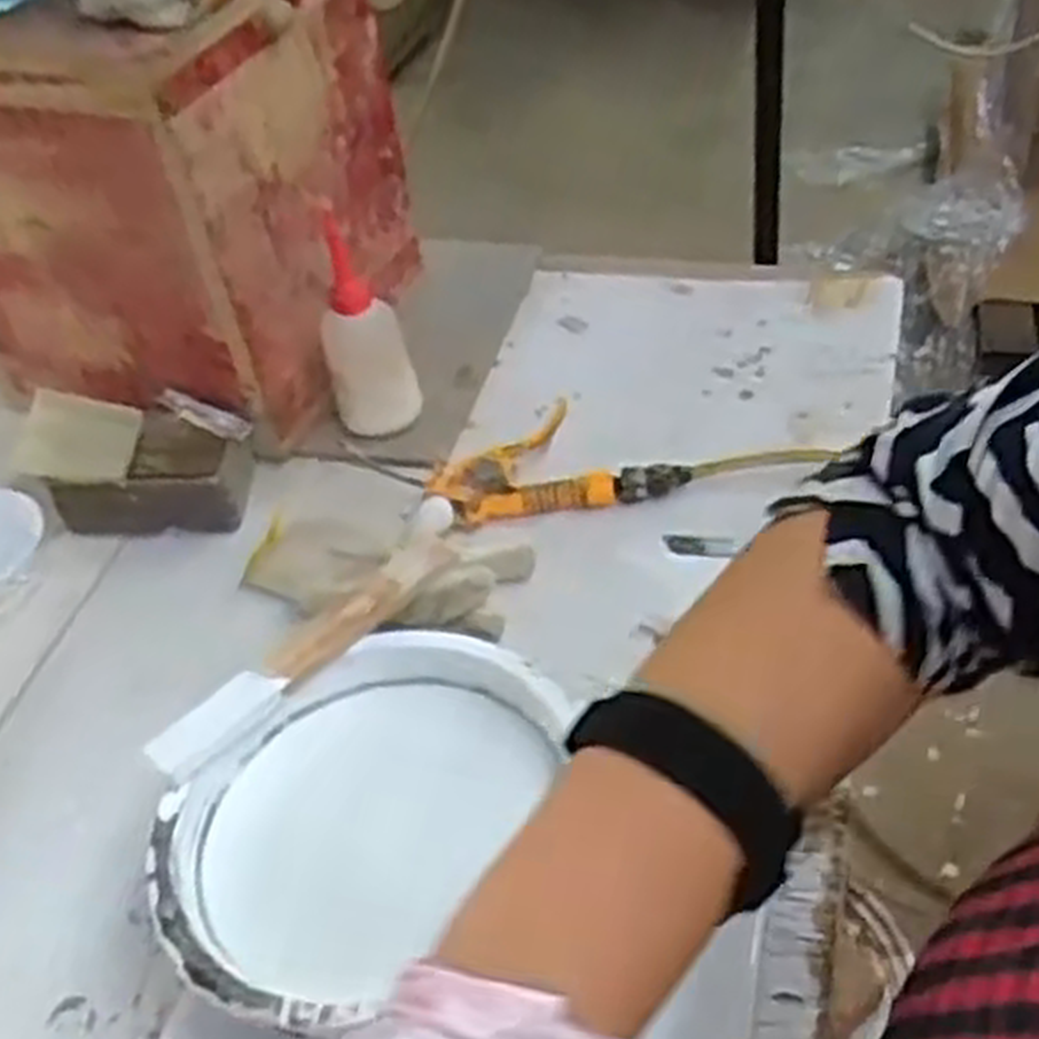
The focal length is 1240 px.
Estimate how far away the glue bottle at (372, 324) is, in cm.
90.8
